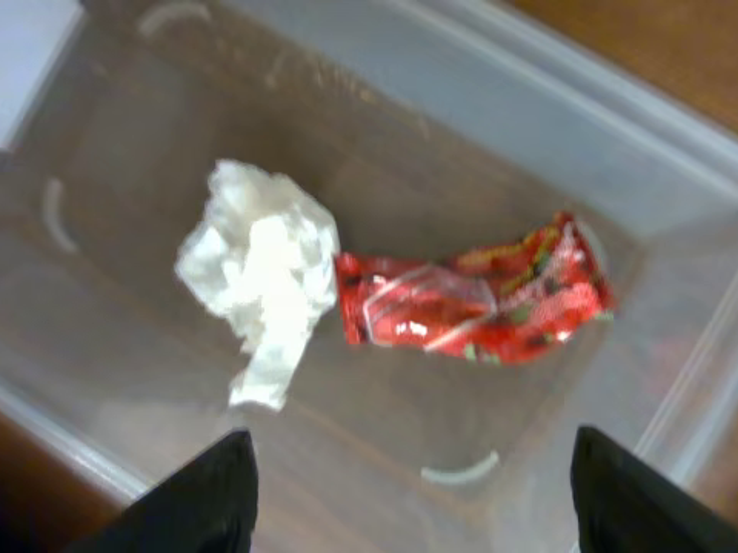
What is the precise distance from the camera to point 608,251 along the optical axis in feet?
0.75

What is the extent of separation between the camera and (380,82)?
0.805 feet

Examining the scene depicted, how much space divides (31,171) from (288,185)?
14.3 centimetres

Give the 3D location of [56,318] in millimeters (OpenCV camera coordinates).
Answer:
(-167, 23, 283)

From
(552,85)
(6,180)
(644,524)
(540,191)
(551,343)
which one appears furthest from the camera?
(6,180)

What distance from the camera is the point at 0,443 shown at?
0.29 m

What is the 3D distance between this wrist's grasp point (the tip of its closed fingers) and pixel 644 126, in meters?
0.12

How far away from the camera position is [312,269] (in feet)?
0.69

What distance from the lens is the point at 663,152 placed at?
0.484 ft

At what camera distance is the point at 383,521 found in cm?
25.0

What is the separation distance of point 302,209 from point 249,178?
1.54 inches

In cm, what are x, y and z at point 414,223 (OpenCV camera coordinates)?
(2.3, -2.6, 24.7)

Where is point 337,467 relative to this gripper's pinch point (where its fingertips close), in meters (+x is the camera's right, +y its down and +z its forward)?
(-0.024, 0.063, 0.160)

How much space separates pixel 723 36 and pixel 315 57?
0.20m

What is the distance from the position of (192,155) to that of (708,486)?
12.05 inches

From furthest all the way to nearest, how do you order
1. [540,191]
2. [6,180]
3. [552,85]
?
1. [6,180]
2. [540,191]
3. [552,85]

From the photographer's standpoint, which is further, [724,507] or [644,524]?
[724,507]

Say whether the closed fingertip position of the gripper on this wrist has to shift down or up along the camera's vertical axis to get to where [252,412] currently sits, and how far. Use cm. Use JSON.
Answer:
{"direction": "down", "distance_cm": 3.6}

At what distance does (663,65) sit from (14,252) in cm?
35.2

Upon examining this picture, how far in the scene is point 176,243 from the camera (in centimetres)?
27.0

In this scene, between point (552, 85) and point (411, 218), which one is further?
point (411, 218)

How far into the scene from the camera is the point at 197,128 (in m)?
0.27

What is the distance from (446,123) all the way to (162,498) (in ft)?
0.69

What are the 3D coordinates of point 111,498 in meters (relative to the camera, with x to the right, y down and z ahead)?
(-0.135, 0.117, 0.276)

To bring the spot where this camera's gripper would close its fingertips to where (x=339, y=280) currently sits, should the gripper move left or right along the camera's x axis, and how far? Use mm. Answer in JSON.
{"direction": "left", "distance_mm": 21}

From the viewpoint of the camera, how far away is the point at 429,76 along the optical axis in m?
0.21
